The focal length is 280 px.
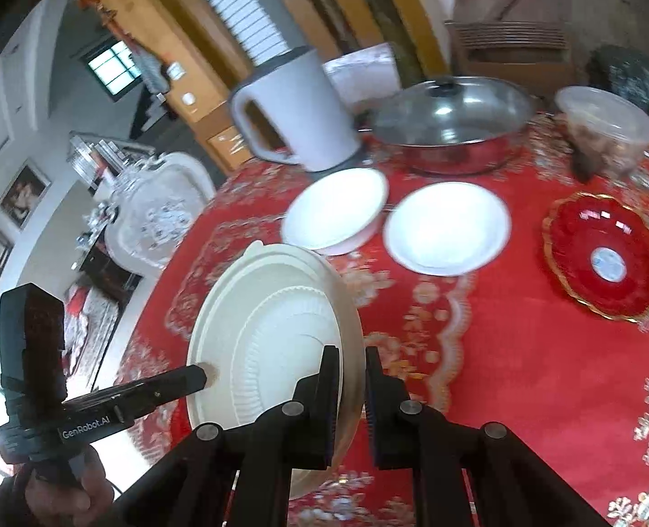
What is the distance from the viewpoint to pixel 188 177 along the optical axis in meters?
0.928

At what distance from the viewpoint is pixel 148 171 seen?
0.851 m

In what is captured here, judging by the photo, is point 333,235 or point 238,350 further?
point 333,235

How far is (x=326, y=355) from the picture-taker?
0.344 feet

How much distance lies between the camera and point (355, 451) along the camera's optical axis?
221 millimetres

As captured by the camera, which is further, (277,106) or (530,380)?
(277,106)

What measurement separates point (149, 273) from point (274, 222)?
0.746 meters

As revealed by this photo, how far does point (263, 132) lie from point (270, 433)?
1.289m

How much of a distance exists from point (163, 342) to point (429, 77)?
3.588 feet

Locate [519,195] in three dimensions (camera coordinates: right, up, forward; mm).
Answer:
(251, 94, 293)

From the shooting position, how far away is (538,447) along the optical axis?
5.53 inches

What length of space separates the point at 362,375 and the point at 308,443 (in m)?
0.041

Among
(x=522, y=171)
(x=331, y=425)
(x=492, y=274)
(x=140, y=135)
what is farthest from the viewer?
(x=140, y=135)

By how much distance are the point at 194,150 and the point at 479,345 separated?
3.660 m

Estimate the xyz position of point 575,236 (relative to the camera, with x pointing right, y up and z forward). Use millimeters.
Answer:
(281, 37, 219)

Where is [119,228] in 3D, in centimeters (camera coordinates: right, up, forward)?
(-78.1, 14.5, 84.1)

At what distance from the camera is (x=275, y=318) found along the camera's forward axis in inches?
6.93

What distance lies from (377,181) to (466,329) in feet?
0.717

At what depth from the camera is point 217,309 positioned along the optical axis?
0.186 m

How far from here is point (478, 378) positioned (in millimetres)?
207

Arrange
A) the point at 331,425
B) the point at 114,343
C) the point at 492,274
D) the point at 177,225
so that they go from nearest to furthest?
the point at 331,425, the point at 492,274, the point at 177,225, the point at 114,343

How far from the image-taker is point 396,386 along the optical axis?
89 mm

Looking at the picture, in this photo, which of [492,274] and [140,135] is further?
[140,135]
